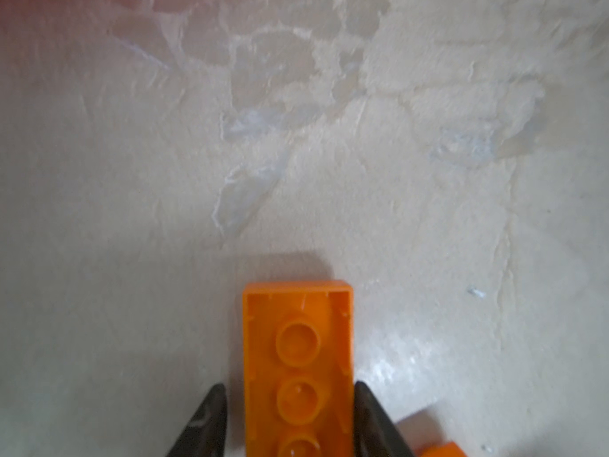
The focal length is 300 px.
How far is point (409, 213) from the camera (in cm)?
10.1
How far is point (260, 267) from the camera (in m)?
0.098
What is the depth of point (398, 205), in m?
0.101
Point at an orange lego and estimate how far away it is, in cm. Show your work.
Location: (298, 315)
Opposite edges: (244, 391), (353, 390)
Span in pixels = sqrt((353 - 244)^2 + (391 - 390)^2) = 109 px
Real span ≈ 3.1 cm
Distance = focal length * real span / span in pixels = 300 * 3.1 / 109 = 8.5 cm
